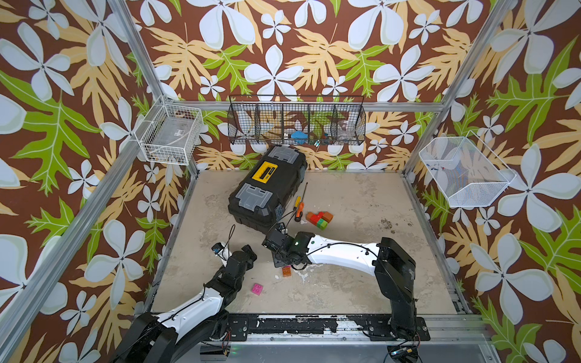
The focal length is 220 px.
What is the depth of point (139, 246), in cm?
80.8
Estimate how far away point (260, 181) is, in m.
0.951
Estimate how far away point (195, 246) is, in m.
0.959
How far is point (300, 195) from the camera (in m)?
1.127
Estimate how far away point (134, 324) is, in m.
0.440
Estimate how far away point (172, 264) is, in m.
0.906
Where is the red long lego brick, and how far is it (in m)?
(315, 218), 1.024 m
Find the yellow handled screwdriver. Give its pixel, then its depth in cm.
(298, 200), 109.2 cm
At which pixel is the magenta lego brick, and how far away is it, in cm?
(257, 289), 82.5 cm
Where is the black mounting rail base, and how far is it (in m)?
(375, 328), 0.754 m
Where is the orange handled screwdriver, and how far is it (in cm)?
(300, 208), 105.7 cm
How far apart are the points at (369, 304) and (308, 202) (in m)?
0.501
